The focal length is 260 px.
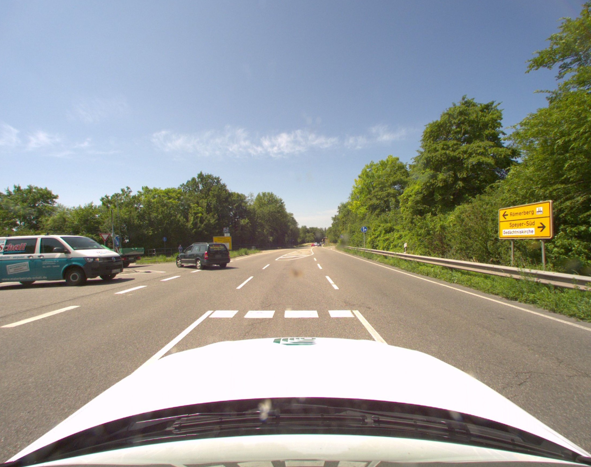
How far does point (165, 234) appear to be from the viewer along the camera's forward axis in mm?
37741

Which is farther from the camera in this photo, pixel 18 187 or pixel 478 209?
pixel 18 187

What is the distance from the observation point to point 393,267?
13911 mm

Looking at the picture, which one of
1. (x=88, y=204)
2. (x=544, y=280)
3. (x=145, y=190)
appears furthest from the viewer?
(x=145, y=190)

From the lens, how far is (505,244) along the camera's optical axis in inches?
401

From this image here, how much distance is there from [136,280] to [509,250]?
14.4 metres

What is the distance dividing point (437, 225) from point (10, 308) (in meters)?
17.5

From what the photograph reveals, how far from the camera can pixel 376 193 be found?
1251 inches

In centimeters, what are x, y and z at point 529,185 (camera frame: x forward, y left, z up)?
(938, -822, 164)

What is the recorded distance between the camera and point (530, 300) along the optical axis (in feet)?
19.8

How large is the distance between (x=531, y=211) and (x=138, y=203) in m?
40.2

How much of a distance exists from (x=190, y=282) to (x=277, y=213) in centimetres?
5980

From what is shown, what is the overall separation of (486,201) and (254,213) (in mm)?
56967

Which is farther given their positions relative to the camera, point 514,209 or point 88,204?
point 88,204

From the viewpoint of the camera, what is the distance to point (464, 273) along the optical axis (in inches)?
361

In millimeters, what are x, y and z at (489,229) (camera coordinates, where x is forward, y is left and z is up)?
(11315, -8288, 178)

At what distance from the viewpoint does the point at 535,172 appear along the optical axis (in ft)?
30.8

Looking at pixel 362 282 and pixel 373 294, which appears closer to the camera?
pixel 373 294

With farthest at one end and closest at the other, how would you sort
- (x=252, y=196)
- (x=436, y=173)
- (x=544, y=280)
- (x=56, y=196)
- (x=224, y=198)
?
(x=252, y=196) > (x=224, y=198) > (x=56, y=196) > (x=436, y=173) > (x=544, y=280)

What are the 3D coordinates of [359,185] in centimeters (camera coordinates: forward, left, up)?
(3636, -881, 658)

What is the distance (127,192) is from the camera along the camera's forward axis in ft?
130

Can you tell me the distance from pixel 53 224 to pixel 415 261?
37.3 m

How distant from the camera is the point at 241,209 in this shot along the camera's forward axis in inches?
2375
